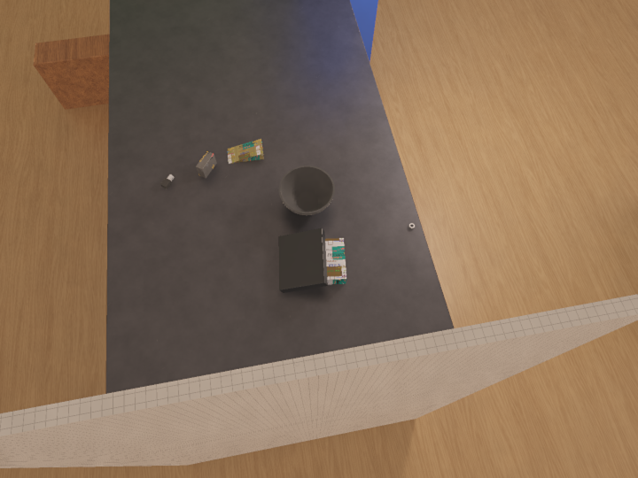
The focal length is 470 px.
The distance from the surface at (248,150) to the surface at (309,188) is 20 cm.
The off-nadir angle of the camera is 26°.
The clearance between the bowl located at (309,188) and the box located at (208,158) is 21 cm.
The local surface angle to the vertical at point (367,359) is 90°.
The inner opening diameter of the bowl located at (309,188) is 13 cm.
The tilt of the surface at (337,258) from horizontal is 0°.
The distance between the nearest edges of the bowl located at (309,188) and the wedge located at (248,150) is 12 cm.
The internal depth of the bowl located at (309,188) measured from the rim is 6 cm.
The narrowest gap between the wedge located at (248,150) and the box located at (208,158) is 3 cm.
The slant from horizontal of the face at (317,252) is 19°.
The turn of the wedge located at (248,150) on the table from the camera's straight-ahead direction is 80°.
